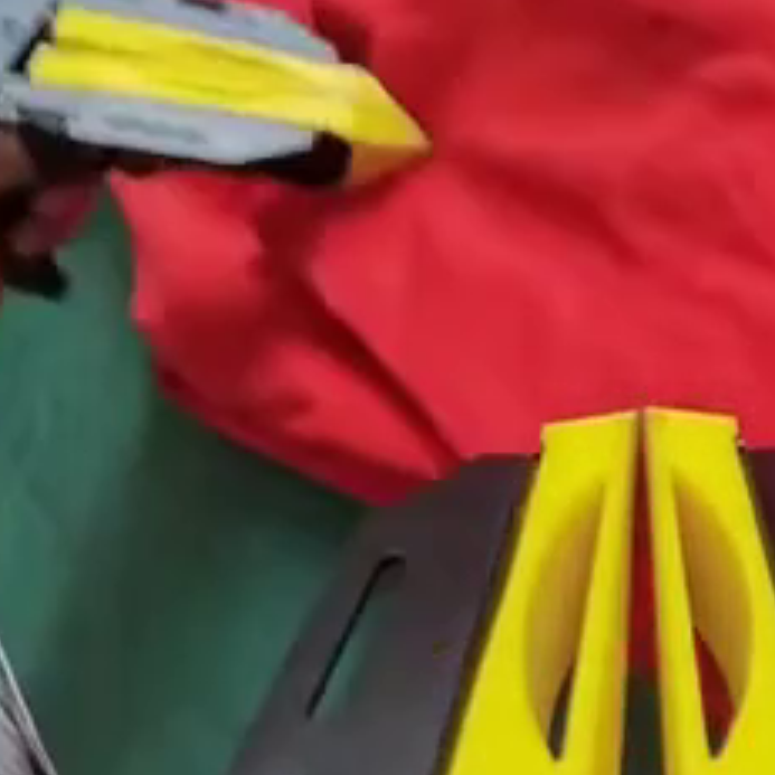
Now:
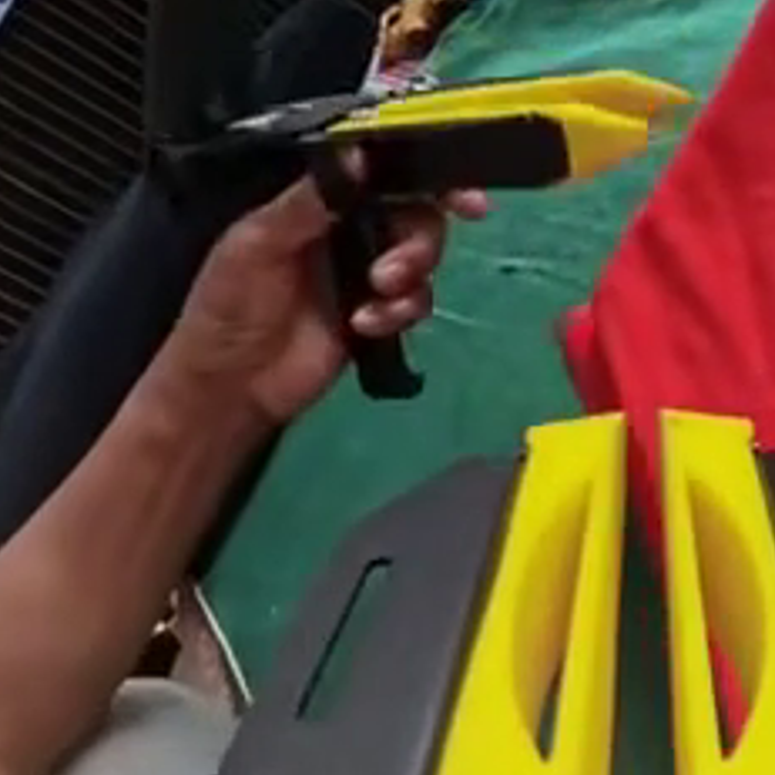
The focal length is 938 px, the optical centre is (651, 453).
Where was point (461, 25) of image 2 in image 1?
out of view
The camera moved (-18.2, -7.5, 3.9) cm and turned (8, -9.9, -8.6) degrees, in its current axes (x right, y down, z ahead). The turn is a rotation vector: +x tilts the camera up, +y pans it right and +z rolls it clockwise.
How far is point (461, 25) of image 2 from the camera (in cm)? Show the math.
Match in image 1: out of view, so can't triangulate
Depth by eye: about 131.1 cm
